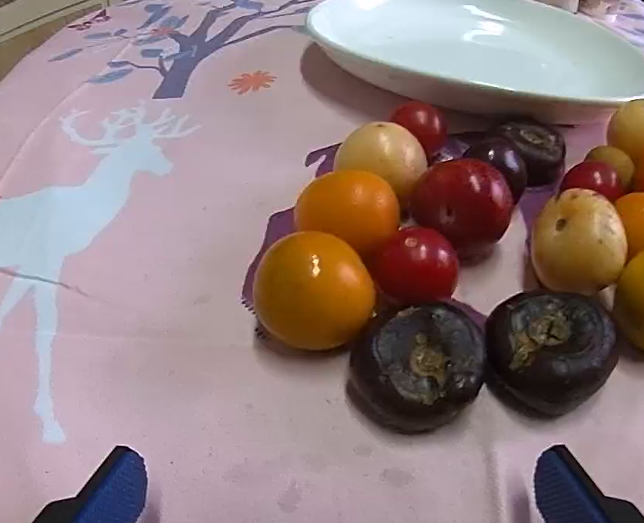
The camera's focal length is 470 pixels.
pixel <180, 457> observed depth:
131 mm
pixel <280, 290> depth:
140 mm
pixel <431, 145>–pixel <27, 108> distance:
327 mm
